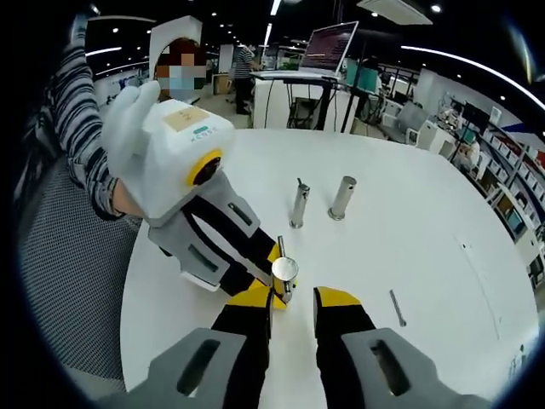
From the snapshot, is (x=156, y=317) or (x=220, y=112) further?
(x=220, y=112)

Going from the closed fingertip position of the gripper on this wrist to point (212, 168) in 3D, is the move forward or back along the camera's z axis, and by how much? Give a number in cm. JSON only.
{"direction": "back", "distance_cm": 2.8}

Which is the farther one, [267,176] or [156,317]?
[267,176]

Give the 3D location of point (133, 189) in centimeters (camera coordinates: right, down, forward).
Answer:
(-8.7, -1.1, 7.7)

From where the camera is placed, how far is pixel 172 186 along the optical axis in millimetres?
80

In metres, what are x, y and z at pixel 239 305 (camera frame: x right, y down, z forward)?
(-0.024, 0.053, 0.087)

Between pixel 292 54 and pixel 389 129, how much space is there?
3.210 meters

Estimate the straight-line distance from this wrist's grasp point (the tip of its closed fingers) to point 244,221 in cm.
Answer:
6.9

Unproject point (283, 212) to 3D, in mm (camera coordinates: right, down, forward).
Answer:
(0, 5, 255)

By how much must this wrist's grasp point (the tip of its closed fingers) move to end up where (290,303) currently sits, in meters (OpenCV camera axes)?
(0.003, 0.034, 0.039)

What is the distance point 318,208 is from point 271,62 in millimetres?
4373

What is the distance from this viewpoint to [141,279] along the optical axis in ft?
0.501

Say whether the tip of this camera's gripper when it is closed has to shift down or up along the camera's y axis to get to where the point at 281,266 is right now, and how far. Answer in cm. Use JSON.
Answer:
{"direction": "up", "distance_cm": 2.0}

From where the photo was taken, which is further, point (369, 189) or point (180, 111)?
point (369, 189)

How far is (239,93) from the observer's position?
2.846 m

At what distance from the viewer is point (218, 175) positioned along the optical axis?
0.484 feet

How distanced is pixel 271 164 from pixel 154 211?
0.912 ft

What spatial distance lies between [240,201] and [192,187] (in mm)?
63

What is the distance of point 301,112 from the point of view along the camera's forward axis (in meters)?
2.213

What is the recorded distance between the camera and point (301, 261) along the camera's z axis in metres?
0.203

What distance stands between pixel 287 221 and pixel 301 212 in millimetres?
33

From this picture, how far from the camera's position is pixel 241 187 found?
287 mm

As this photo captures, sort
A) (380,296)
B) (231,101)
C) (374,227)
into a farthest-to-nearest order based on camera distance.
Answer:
(231,101) → (374,227) → (380,296)

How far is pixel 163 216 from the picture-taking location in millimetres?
96

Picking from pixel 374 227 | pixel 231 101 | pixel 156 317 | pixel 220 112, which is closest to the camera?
pixel 156 317

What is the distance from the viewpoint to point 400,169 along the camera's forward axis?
16.28 inches

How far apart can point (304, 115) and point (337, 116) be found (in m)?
0.572
